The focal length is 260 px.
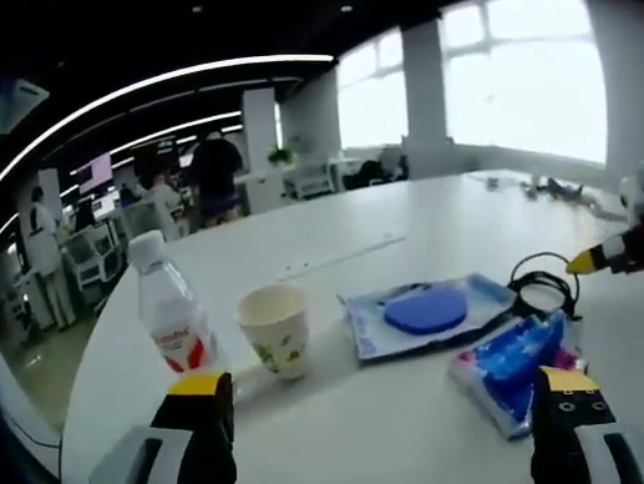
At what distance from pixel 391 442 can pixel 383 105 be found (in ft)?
12.806

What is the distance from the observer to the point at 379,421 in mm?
183

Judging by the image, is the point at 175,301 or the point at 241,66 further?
the point at 241,66

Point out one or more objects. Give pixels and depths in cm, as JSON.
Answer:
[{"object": "paper cup", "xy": [277, 328], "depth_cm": 21.5}, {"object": "crinkled blue plastic pouch", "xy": [512, 367], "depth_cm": 16.5}, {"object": "white table", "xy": [363, 453], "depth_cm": 15.7}]

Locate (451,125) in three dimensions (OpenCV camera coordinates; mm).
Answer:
(1339, -1308, 2437)

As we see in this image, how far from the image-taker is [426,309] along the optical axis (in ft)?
0.974

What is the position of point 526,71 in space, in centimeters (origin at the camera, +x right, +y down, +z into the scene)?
(168.9, -161.3, 147.0)

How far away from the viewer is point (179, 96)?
385.9cm

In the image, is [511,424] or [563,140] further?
[563,140]

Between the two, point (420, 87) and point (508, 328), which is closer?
point (508, 328)

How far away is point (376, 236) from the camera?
0.589m

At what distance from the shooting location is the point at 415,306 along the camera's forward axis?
307mm

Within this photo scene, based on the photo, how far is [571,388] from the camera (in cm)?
5.3

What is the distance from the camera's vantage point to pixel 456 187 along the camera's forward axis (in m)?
1.010

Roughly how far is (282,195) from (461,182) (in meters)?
2.407

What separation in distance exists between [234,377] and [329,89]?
507.8 cm

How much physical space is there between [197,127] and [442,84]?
4.974 m

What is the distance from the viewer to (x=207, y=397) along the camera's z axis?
0.082m
